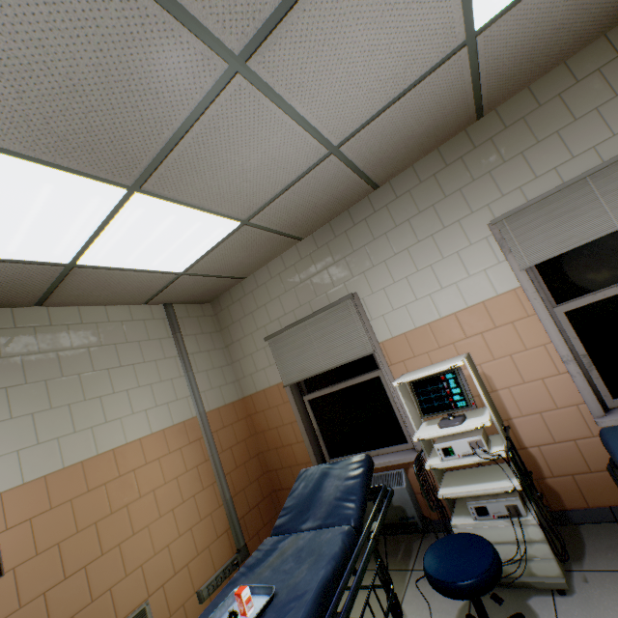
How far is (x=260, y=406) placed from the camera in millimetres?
4098

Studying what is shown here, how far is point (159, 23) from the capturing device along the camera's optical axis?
1.21m

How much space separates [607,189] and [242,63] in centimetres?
259

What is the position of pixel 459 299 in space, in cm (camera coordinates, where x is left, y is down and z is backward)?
(-137, -8, -281)

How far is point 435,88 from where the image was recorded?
2.10 meters

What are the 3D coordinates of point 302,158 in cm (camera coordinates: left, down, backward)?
(5, -111, -228)

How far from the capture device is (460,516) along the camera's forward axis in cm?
230

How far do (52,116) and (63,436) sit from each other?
247cm

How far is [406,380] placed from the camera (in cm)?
240

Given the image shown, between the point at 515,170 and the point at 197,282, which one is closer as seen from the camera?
the point at 515,170

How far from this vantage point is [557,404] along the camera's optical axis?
2.46 metres

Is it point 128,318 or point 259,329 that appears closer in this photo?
point 128,318

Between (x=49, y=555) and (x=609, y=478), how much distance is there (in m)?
4.19

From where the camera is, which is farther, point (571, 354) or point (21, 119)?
point (571, 354)

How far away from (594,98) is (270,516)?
5.13 m

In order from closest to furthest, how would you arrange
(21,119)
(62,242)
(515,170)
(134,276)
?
(21,119) → (62,242) → (515,170) → (134,276)

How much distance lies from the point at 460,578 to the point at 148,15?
2.91 meters

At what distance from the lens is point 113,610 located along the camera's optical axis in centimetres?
240

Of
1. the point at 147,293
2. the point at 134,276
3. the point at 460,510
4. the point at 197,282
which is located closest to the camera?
the point at 460,510

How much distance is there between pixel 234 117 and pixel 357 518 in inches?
104

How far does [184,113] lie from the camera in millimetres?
1599

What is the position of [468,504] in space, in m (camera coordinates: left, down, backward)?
(-1.14, 1.39, -2.20)

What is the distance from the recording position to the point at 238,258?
11.4 feet
